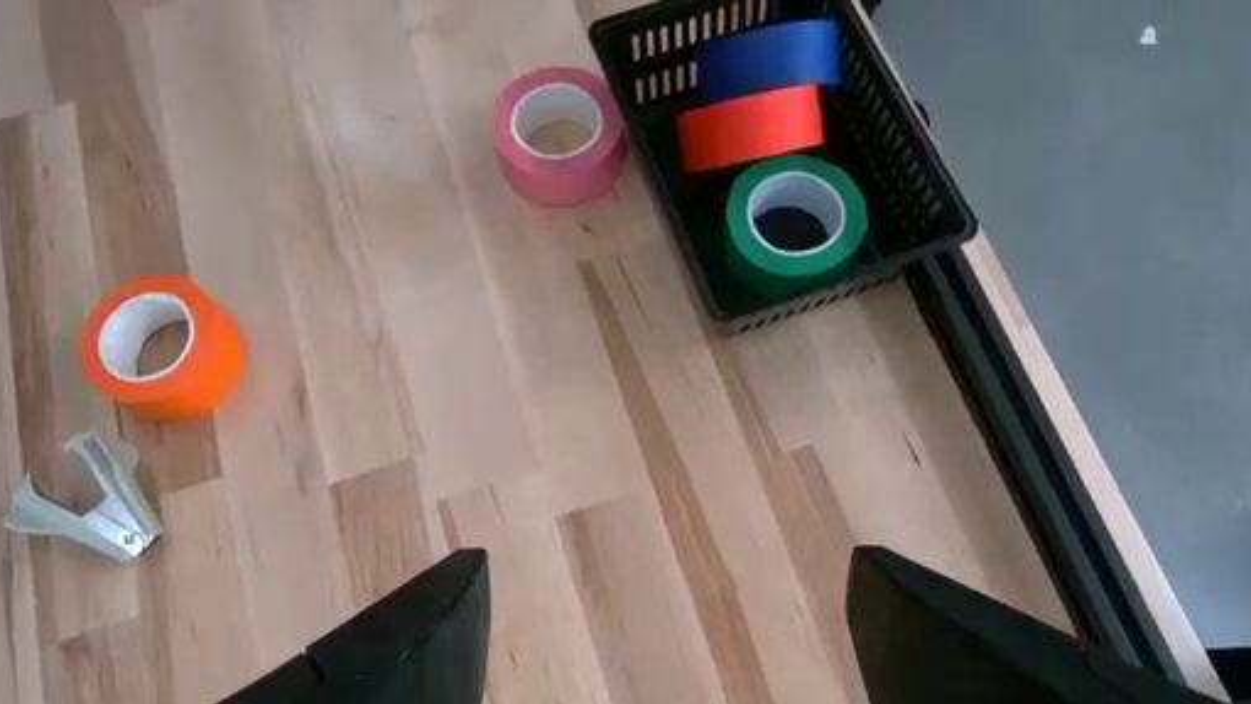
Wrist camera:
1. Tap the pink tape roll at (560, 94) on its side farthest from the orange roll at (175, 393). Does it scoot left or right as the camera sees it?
Left
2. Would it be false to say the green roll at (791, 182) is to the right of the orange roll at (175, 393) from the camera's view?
No
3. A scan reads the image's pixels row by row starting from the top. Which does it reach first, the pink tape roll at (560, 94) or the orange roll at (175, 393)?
The pink tape roll
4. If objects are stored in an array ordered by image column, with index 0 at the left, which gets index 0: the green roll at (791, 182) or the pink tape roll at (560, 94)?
The pink tape roll
